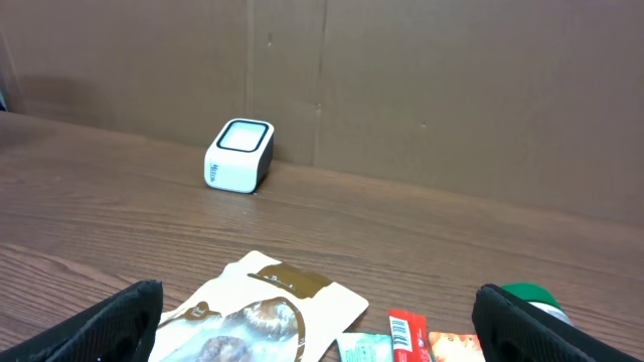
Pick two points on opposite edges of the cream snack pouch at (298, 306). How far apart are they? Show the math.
Physical size ~ 17.7 cm
Endpoints: (180, 306), (366, 306)
Apparent size = 366 - 180 = 186 px
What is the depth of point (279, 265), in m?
0.36
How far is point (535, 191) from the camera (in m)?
0.56
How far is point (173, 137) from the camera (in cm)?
72.0
